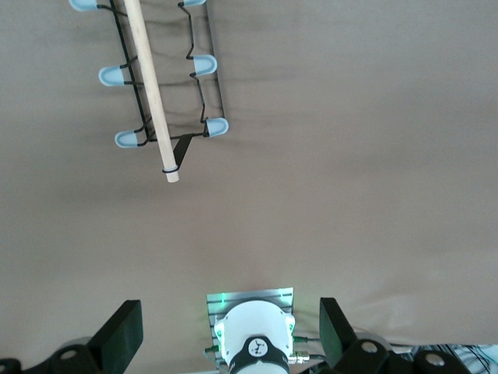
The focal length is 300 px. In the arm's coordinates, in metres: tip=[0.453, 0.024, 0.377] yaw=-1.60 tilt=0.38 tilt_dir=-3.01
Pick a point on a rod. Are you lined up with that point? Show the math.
Rod: pixel (135, 19)
Where the gripper would land: (229, 126)
Gap right in the picture ≈ -0.080 m
Gap up in the picture ≈ 0.151 m
Picture right, in the arm's axes = (cos(yaw), sin(yaw)) = (cos(-1.60), sin(-1.60)) = (-0.029, -1.000)
Picture up, in the arm's axes = (-sin(yaw), cos(yaw)) = (1.000, -0.029)
Move = gap right · picture right + gap up · picture up = -0.080 · (-0.029, -1.000) + 0.151 · (1.000, -0.029) = (0.153, 0.076) m
Target = tip + move = (0.453, 0.024) + (0.153, 0.076) = (0.606, 0.100) m
Length of the move = √(0.153² + 0.076²) = 0.171 m
Lined up (within 0.02 m)? 0.171 ≥ 0.02, so no
